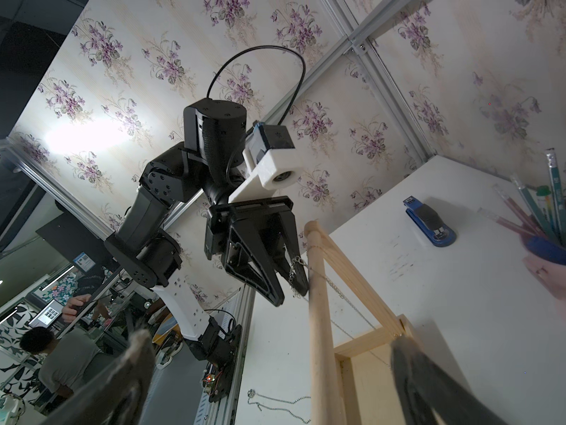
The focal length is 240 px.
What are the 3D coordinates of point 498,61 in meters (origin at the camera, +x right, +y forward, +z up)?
(0.318, 0.371, 0.208)

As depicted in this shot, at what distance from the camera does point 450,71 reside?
46.9cm

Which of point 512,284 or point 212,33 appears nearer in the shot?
point 512,284

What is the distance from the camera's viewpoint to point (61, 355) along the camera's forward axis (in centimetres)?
187.6

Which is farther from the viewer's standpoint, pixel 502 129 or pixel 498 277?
pixel 502 129

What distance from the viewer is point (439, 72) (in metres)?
0.495

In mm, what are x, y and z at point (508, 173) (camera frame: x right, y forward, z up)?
(446, 501, 73)

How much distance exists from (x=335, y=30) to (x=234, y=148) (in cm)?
58.5

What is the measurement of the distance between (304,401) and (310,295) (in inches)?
13.08

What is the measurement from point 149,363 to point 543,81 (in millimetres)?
510

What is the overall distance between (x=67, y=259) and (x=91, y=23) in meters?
0.759

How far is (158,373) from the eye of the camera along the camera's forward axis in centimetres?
94.7

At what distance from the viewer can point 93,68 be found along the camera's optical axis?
0.682 metres

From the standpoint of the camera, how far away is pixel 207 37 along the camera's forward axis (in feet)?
2.176

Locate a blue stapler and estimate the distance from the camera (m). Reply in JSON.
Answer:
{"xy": [429, 221], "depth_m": 0.468}

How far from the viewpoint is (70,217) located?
2.930 feet

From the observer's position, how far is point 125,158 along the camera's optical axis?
78.4 cm

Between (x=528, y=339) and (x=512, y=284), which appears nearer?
(x=528, y=339)
